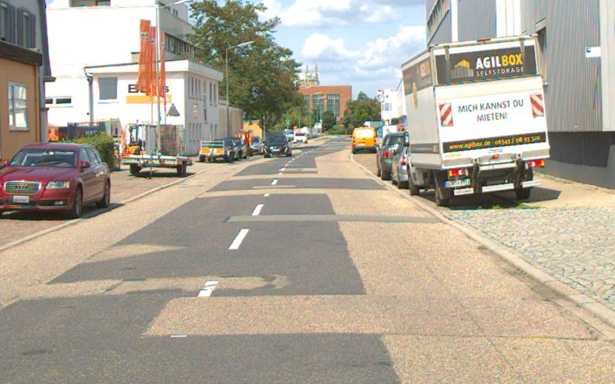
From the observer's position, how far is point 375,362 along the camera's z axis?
6.99 meters

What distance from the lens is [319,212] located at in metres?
20.5

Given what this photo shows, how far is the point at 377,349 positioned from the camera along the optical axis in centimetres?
755

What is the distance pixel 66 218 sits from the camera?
22014 mm

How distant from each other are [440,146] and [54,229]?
7703 millimetres

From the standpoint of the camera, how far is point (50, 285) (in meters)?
11.5

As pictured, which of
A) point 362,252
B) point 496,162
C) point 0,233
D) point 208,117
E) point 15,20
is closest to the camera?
point 362,252

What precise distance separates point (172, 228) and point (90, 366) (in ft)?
35.5

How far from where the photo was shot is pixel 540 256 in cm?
1292

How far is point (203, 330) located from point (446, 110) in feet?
44.8

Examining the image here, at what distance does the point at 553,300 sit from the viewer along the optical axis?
394 inches

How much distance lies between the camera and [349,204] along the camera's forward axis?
23073 millimetres

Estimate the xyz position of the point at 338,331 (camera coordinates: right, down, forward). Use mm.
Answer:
(245, 1037, 8217)

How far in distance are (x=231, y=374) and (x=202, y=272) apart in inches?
203

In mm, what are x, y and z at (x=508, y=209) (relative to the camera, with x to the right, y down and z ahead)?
(3869, 325, 20066)

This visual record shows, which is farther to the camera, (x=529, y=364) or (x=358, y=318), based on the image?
(x=358, y=318)

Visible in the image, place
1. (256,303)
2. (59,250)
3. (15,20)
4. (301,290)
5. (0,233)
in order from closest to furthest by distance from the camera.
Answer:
1. (256,303)
2. (301,290)
3. (59,250)
4. (0,233)
5. (15,20)

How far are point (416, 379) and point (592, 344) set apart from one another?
1.80 metres

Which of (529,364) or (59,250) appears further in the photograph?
(59,250)

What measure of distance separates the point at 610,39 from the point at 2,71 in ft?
56.5

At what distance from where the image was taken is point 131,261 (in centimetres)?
1320

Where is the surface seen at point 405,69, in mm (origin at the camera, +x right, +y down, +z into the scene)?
(2349, -2807, 25003)

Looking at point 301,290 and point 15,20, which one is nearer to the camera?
point 301,290
